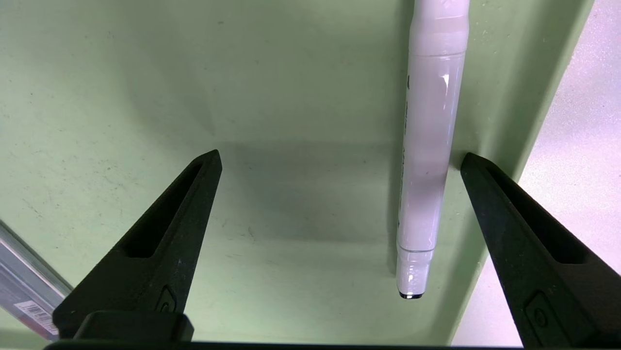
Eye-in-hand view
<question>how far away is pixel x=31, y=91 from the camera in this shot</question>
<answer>about 0.123 m</answer>
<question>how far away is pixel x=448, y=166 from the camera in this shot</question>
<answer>about 0.128 m</answer>
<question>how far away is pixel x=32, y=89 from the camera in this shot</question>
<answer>about 0.123 m</answer>
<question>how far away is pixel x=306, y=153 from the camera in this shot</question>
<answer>about 0.130 m</answer>
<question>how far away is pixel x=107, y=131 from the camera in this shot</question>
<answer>about 0.131 m</answer>
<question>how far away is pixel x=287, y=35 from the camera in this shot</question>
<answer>about 0.105 m</answer>
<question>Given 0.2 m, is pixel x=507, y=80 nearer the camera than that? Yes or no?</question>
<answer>yes</answer>
